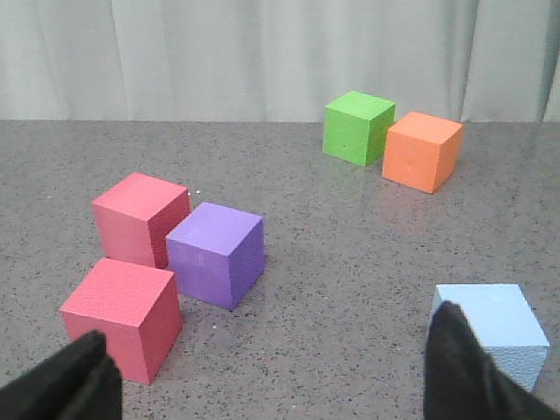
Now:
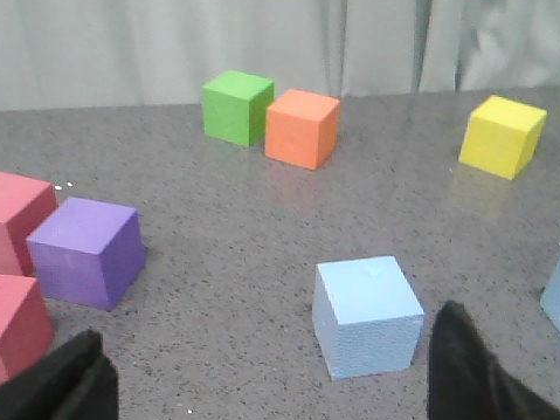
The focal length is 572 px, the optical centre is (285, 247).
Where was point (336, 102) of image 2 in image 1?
[458, 126]
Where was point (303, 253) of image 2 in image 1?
[417, 274]
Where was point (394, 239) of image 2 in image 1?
[514, 269]
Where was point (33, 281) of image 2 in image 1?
[171, 274]
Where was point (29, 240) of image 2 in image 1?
[168, 238]
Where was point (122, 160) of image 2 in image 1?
[245, 172]
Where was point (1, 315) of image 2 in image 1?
[143, 303]
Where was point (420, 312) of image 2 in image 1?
[544, 344]
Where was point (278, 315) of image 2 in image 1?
[391, 333]
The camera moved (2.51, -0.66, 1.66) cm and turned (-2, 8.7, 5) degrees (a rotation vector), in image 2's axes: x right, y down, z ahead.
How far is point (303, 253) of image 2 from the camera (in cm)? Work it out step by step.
In image 1: (417, 274)
Lens distortion: small
Corrected for the turn = (417, 274) rotated by (2, -8.7, -5) degrees = (329, 246)
Shift in x = 329 − 303 = 26 px
Pixels from centre = 329 − 285 = 44 px
Depth = (focal length × move right − pixels from centre × move ahead) / shift = (572 × 2.51 − 44 × 1.66) / 26 = (1435.72 − 73.04) / 26 = 1362.68 / 26 = 52.4 cm
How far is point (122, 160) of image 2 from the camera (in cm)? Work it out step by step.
In image 1: (245, 172)
Lens distortion: small
Corrected for the turn = (245, 172) rotated by (2, -8.7, -5) degrees = (148, 157)
Shift in x = 148 − 122 = 26 px
Pixels from centre = 148 − 285 = -137 px
Depth = (focal length × move right − pixels from centre × move ahead) / shift = (572 × 2.51 − (-137) × 1.66) / 26 = (1435.72 − (-227.42)) / 26 = 1663.14 / 26 = 64.0 cm
